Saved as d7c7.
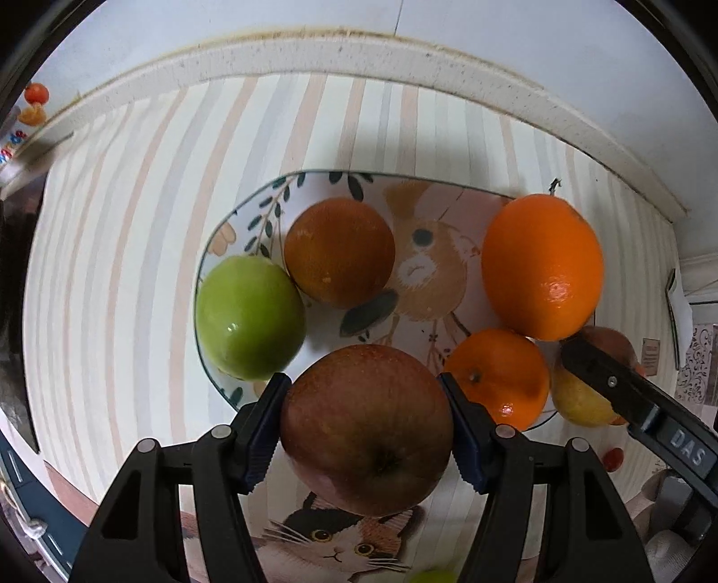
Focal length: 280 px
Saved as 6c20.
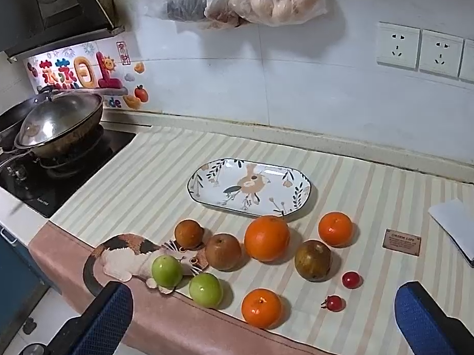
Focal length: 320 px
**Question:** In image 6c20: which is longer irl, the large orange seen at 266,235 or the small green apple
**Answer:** large orange

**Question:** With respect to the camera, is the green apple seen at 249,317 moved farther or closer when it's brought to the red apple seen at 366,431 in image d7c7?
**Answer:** closer

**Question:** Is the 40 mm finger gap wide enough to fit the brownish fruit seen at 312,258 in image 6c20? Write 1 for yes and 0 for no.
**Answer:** 0

